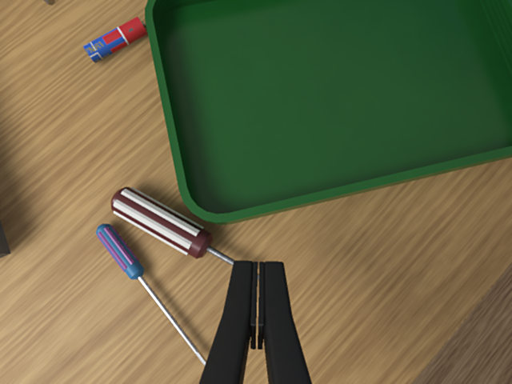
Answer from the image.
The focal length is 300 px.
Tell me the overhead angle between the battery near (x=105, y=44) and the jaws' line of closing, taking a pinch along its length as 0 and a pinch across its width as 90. about 35°
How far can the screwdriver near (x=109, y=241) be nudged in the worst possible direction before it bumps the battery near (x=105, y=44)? about 5.2 inches
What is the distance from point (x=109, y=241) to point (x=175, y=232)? about 2.0 inches
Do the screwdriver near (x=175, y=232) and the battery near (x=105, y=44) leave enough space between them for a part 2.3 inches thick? yes
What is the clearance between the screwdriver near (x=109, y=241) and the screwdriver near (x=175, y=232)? about 0.4 inches
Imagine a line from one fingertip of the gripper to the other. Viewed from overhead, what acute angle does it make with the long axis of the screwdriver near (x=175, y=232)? about 27°
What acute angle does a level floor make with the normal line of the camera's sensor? about 80°
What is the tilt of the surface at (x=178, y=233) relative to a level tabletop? about 8°
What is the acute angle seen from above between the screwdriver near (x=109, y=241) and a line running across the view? about 50°
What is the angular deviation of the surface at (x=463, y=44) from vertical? about 90°
